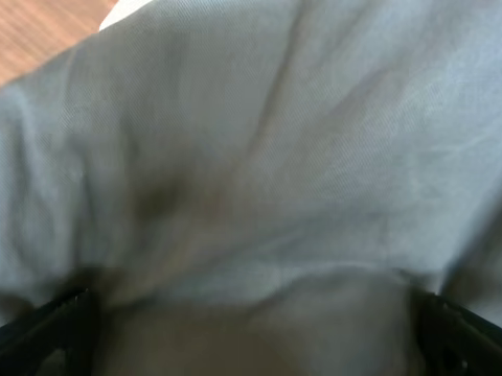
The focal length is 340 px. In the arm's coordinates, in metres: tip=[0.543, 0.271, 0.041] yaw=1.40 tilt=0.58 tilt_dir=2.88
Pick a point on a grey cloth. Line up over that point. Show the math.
Grey cloth: at (269, 157)
Spot straight below the gripper: (256, 309)
Error right in the picture: about 0.003 m
Error up in the picture: about 0.042 m
Picture right, in the arm's axes = (cos(yaw), sin(yaw)) = (cos(1.40), sin(1.40)) = (0.170, 0.985)
Picture up, in the arm's axes = (-sin(yaw), cos(yaw)) = (-0.985, 0.170)
Move = error right * picture right + error up * picture up = 0.003 * (0.170, 0.985) + 0.042 * (-0.985, 0.170) = (-0.041, 0.010) m
Goal = tip + move = (0.543, 0.271) + (-0.041, 0.010) = (0.502, 0.281) m
Length of the move = sqrt((-0.041)^2 + 0.010^2) = 0.042 m
Lined up already (within 0.02 m)? 0.042 >= 0.02, so no
